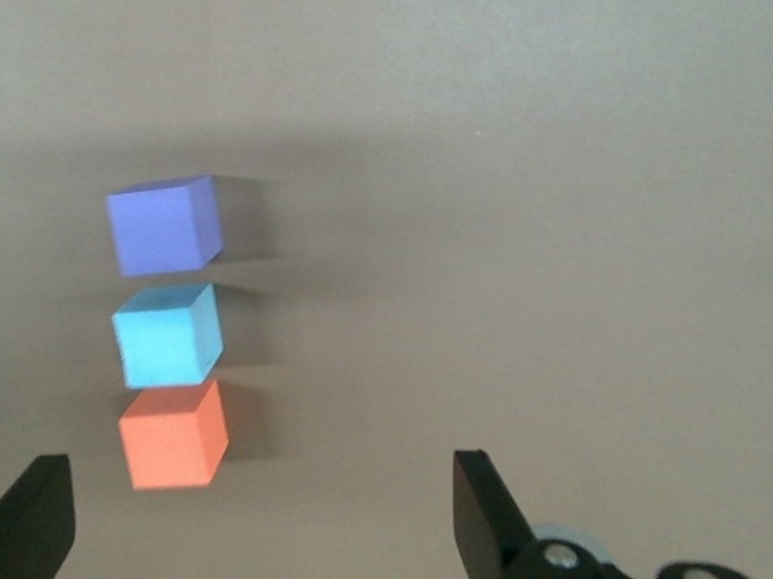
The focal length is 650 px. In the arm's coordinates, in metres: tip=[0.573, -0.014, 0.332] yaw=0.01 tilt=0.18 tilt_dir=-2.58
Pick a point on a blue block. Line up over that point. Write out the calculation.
Blue block: at (166, 329)
Spot straight below the gripper: (355, 213)
Gap right in the image ≈ -0.133 m
Gap up in the image ≈ -0.076 m
Image right, in the arm's axes = (cos(yaw), sin(yaw)) = (cos(0.01), sin(0.01)) = (1.000, 0.010)
Image up, in the arm's axes = (-sin(yaw), cos(yaw)) = (-0.010, 1.000)
Move = gap right × image right + gap up × image up = -0.133 × (1.000, 0.010) + (-0.076) × (-0.010, 1.000) = (-0.132, -0.077) m
Target = tip + move = (0.573, -0.014) + (-0.132, -0.077) = (0.441, -0.091) m
Distance to move = √((-0.132)² + (-0.077)²) = 0.153 m
Lined up to begin with (within 0.02 m)? 0.153 ≥ 0.02, so no
